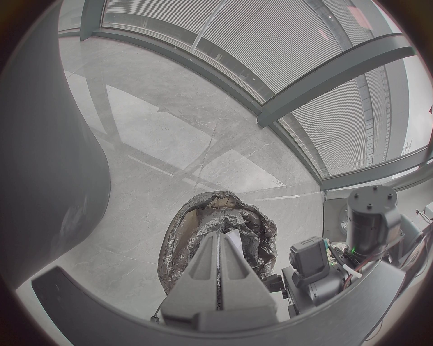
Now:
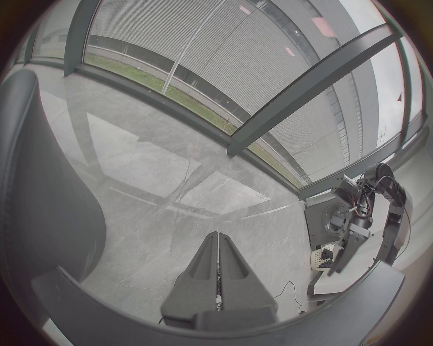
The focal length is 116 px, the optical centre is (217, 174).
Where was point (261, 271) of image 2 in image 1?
[276, 258]
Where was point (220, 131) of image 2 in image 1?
[251, 98]
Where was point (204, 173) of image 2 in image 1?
[232, 138]
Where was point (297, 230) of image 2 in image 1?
[314, 221]
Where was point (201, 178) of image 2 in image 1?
[229, 143]
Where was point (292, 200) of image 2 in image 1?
[314, 188]
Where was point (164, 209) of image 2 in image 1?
[183, 170]
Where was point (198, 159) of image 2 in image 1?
[226, 122]
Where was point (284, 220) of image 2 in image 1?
[305, 208]
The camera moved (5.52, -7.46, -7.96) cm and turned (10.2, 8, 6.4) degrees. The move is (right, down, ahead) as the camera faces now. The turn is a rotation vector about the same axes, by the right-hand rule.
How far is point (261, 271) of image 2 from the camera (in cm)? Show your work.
In image 1: (276, 258)
Lens distortion: too large to triangulate
Depth ~ 59.8 cm
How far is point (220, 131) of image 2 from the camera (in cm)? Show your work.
In image 1: (251, 98)
Lens distortion: too large to triangulate
Depth ~ 90.0 cm
